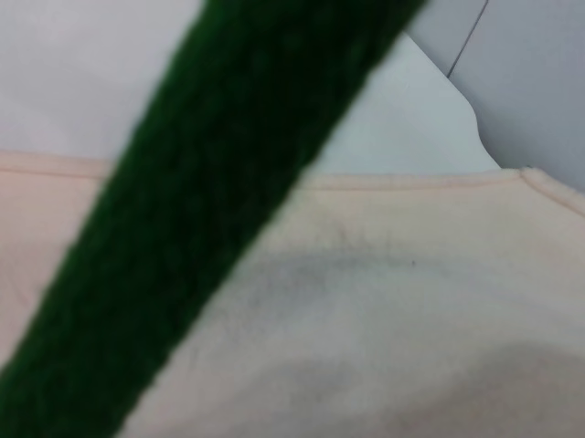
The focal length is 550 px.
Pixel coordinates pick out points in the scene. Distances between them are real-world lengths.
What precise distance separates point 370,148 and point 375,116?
39 millimetres

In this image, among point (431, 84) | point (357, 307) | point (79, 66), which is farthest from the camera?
point (431, 84)

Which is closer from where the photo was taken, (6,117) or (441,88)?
(6,117)

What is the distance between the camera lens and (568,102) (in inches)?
16.07

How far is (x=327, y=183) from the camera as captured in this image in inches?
14.00

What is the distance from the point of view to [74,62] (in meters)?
0.37

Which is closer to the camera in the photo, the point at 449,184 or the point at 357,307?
the point at 357,307

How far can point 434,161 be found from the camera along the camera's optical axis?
401 millimetres

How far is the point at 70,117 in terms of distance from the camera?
1.111 feet

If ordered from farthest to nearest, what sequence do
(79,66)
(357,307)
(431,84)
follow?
(431,84) > (79,66) > (357,307)

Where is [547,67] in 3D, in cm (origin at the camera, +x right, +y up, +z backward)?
(18.5, 11.4, -41.6)

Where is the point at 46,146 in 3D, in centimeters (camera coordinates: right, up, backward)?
(-14.4, 4.2, -31.8)

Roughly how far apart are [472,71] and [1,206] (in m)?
0.38

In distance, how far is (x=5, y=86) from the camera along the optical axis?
34.3 cm

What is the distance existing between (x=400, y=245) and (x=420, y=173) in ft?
0.25

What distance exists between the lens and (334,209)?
1.122 ft

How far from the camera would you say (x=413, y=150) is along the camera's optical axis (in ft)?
1.32

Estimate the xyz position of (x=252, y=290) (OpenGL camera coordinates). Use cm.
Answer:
(-2.4, -3.7, -28.8)

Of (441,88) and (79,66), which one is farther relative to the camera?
(441,88)

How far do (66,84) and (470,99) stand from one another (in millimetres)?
325

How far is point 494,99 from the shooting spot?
465 mm

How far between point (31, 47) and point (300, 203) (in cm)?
21.1
